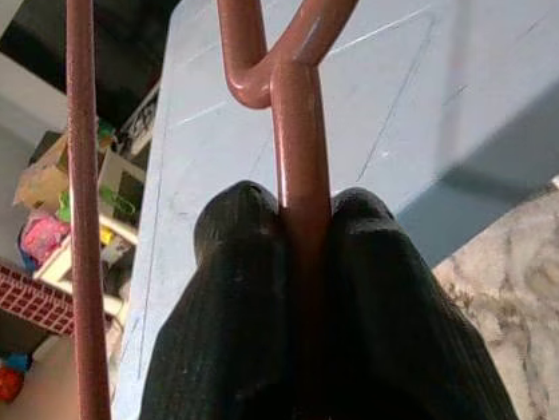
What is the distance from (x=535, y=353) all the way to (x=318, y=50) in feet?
3.215

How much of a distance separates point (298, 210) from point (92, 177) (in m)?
0.073

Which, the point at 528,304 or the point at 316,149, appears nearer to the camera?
the point at 316,149

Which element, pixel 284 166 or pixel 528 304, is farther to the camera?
pixel 528 304

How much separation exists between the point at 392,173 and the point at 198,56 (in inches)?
17.45

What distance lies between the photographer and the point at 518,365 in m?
0.948

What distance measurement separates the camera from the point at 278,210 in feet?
0.278

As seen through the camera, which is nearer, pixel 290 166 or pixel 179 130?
pixel 290 166

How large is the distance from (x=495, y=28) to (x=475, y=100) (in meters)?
0.038

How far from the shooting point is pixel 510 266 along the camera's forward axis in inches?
41.38

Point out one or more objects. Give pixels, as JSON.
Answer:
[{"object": "hanger stem", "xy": [301, 177]}]

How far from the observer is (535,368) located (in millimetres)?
923

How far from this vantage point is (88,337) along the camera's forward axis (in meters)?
0.123

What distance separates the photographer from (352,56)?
327 millimetres

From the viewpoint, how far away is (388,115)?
26.6 centimetres

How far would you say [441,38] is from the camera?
0.262 m

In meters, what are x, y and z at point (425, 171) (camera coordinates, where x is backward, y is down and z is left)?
(-0.223, -0.016, -0.058)

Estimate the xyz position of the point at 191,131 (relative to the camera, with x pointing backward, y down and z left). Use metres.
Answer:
(-0.509, -0.074, 0.083)
